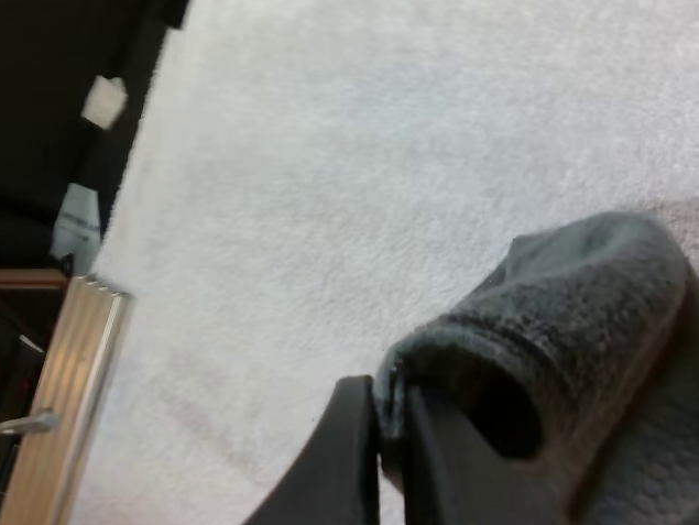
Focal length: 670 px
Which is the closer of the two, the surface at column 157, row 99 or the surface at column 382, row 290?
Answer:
The surface at column 382, row 290
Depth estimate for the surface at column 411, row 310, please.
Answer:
~378 mm
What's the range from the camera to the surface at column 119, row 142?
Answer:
~1126 mm
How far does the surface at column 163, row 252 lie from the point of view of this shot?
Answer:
~540 mm
